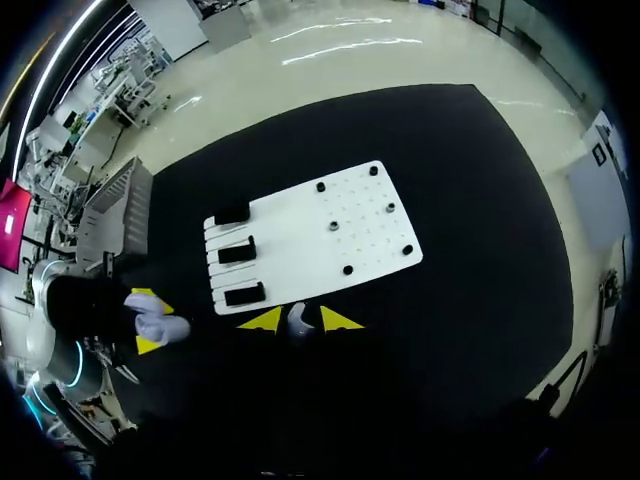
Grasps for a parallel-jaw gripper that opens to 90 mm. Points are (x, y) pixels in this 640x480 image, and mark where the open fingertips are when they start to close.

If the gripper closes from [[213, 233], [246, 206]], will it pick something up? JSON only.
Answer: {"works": false, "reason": "finger_hits_object"}

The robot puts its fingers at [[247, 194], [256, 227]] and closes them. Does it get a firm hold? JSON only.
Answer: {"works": true}

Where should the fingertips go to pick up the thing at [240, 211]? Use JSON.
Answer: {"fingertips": [[227, 201], [232, 241]]}

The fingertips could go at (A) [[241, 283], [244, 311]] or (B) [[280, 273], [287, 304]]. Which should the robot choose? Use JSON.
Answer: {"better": "A", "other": "slips"}

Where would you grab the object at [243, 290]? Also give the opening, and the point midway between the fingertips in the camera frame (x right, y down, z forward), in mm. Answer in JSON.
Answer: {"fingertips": [[249, 280], [254, 310]], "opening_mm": 42, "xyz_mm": [-75, 83, 268]}

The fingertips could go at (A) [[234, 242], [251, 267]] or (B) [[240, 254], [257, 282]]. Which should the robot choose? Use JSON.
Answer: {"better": "A", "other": "finger_hits_object"}

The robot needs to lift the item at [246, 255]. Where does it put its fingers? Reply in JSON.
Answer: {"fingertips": [[240, 241], [245, 268]]}

